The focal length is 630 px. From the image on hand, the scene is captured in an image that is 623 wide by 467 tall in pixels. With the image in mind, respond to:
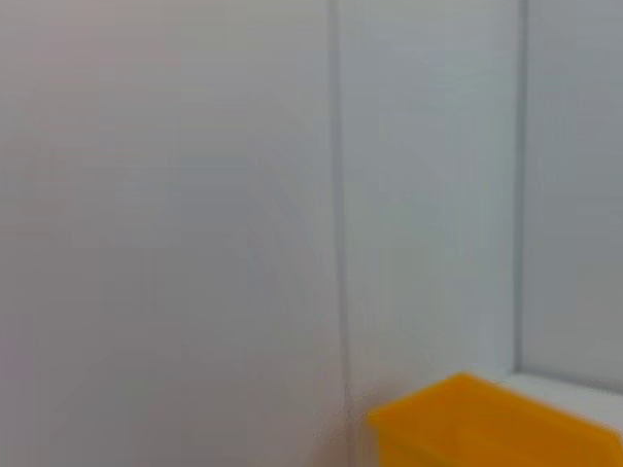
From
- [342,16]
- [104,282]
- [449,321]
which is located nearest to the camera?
[104,282]

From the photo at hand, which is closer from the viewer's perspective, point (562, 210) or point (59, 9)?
point (59, 9)

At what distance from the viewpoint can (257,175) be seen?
1.732ft

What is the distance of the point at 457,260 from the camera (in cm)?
79.5

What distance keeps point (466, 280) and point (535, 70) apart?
12.33 inches

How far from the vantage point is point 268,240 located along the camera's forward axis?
1.795 feet

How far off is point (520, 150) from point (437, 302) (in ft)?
0.882

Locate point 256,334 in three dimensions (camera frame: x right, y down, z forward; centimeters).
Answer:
(-4.8, 8.9, 55.2)

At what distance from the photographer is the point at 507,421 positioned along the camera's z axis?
65.2 cm

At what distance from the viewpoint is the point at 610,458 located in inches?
22.09

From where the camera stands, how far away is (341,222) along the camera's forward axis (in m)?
0.619

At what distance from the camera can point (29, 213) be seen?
392 mm

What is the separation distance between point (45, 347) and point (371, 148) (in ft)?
1.193

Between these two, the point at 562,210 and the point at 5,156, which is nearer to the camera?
the point at 5,156

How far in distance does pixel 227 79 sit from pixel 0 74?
0.171m

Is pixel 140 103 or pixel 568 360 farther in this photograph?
pixel 568 360

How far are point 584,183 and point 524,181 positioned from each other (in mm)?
79

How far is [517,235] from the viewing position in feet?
2.982

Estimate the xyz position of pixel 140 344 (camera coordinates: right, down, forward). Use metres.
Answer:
(-0.126, 0.082, 0.465)

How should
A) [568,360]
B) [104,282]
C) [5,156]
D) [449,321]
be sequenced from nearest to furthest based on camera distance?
[5,156]
[104,282]
[449,321]
[568,360]

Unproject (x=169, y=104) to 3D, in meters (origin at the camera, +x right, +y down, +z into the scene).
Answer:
(-0.103, -0.094, 0.455)

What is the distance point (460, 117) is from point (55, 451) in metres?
0.563

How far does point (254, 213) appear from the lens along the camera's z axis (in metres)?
0.532
